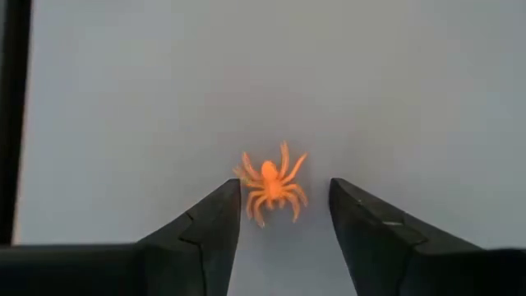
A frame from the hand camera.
Question: State the distance between the gripper fingertips and the orange spider. Give it in metres. Digits only.
Answer: 0.010

